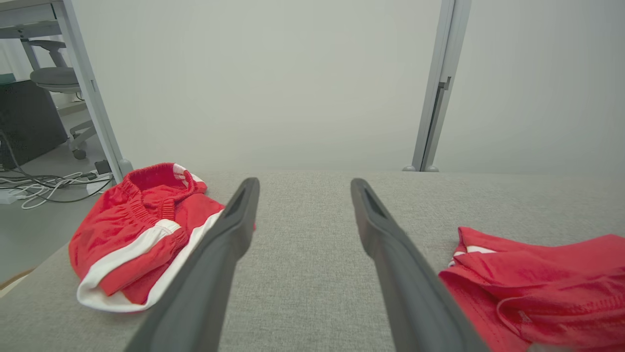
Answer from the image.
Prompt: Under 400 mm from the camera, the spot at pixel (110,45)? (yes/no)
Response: No.

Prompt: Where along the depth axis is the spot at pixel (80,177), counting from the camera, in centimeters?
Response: 117

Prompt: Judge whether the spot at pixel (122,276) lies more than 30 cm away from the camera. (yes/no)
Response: No.

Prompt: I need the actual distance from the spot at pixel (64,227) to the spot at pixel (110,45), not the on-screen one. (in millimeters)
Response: 735

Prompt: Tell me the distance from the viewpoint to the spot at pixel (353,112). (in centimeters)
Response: 68

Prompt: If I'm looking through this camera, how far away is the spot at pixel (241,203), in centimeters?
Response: 9

